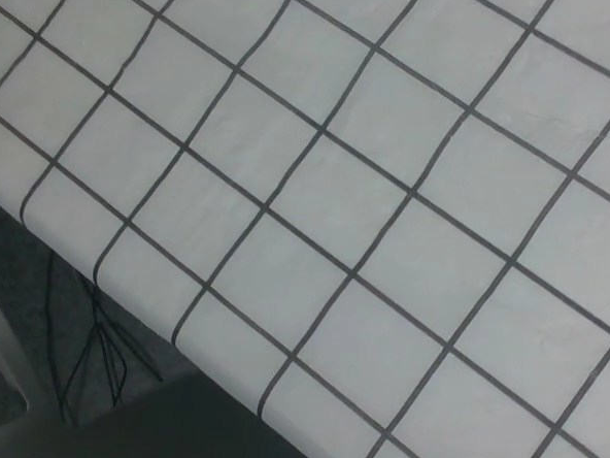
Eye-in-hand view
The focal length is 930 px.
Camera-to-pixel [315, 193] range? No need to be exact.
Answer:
377 millimeters.
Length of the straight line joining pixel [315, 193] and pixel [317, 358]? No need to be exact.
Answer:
66 millimeters.
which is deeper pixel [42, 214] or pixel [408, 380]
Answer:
Pixel [42, 214].
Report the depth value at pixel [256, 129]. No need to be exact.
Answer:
393 millimeters.
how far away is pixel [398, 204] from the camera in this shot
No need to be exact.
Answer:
364 millimeters.
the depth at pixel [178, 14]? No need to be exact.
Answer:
418 millimeters.
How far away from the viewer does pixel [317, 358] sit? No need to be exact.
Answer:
363 millimeters.
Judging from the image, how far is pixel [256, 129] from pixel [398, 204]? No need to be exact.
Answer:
72 millimeters.
